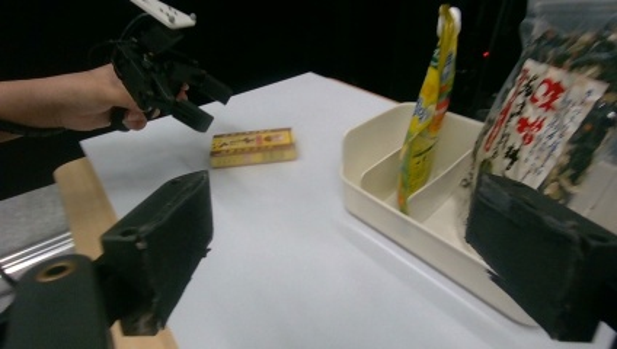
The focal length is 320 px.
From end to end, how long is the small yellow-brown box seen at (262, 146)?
4.6 in.
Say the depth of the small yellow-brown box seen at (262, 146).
That's 17.7 in.
